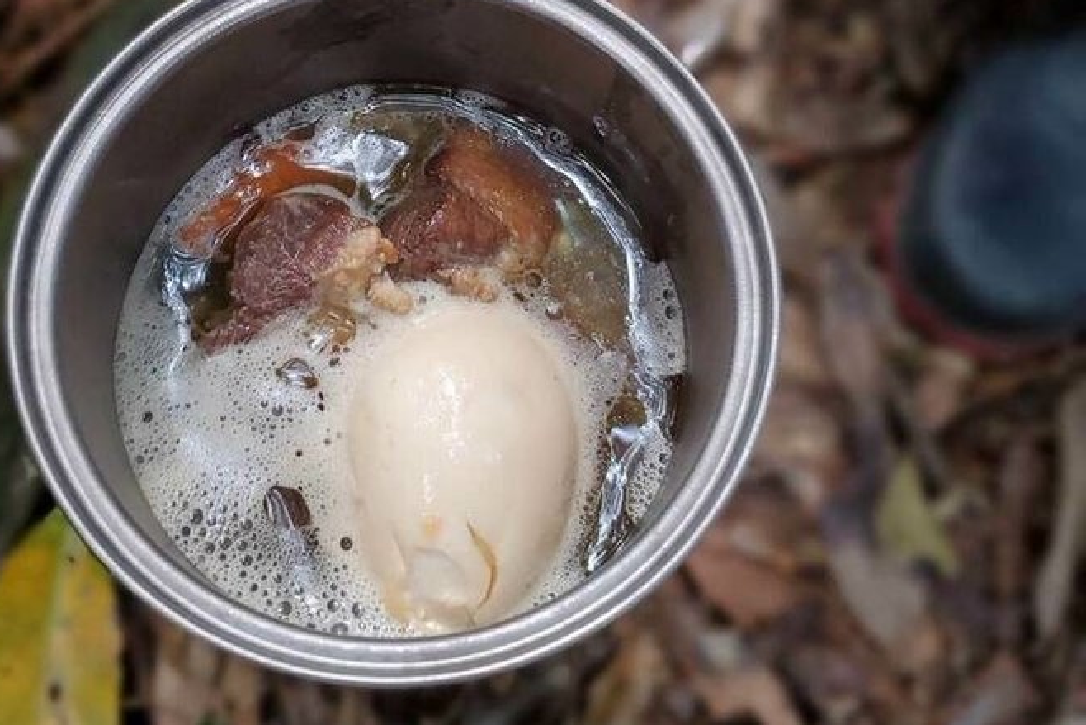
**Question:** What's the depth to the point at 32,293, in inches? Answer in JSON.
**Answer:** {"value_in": 11.8}

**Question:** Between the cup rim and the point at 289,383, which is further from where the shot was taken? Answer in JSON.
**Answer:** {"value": "point at 289,383"}

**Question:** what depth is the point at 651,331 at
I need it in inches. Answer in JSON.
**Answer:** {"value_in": 13.2}

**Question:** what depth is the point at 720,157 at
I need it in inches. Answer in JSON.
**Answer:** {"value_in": 12.1}

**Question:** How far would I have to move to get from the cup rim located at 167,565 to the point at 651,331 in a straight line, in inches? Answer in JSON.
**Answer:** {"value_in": 3.8}

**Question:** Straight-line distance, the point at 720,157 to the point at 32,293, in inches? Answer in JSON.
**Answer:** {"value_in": 4.3}

